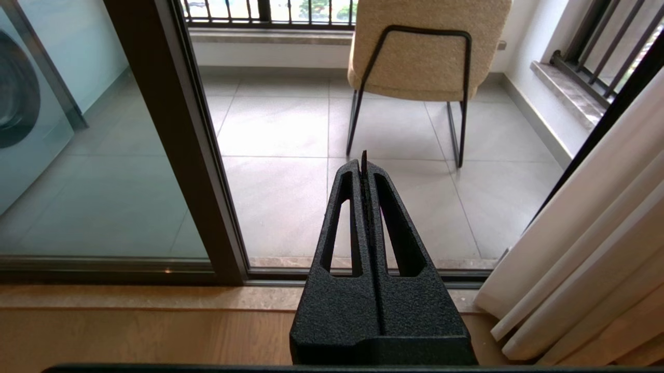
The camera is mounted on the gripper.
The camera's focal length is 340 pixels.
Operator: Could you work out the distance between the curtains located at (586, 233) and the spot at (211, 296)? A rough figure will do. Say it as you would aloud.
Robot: One hundred seven centimetres
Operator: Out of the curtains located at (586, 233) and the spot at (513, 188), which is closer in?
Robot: The curtains located at (586, 233)
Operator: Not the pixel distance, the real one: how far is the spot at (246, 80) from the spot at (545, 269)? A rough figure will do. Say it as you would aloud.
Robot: Two hundred twelve centimetres
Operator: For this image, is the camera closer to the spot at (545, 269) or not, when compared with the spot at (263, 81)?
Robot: Yep
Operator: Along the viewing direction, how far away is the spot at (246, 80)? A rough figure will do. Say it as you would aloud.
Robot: Two hundred thirty-four centimetres
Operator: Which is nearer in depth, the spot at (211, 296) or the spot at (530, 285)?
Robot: The spot at (530, 285)
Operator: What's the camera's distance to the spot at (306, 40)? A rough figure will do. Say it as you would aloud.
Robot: Two hundred eighteen centimetres
